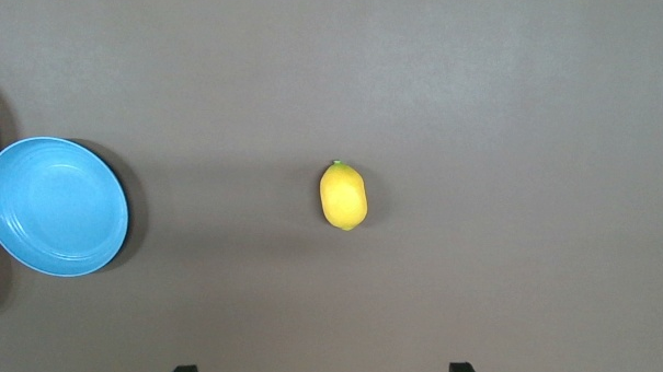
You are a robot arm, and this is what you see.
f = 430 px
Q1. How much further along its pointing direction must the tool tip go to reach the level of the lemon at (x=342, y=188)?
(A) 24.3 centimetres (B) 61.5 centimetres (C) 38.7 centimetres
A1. (C)

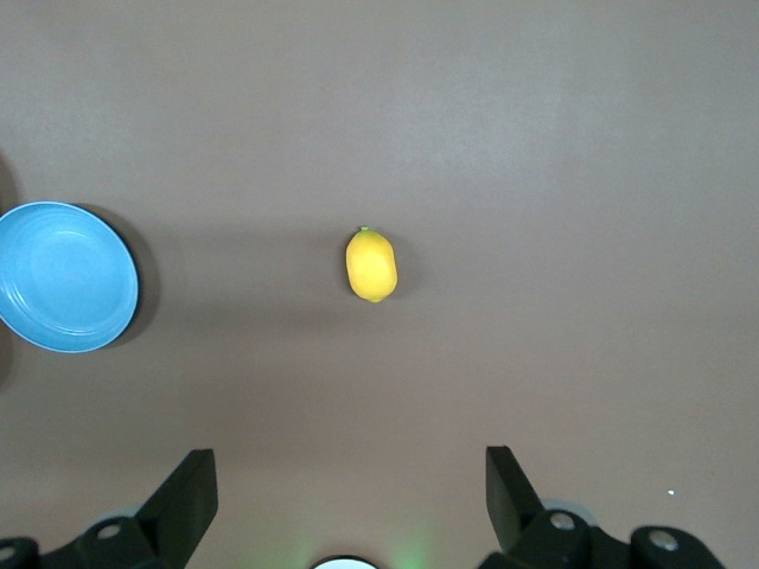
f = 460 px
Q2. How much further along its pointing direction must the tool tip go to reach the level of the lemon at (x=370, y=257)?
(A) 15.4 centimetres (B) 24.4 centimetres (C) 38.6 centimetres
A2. (C)

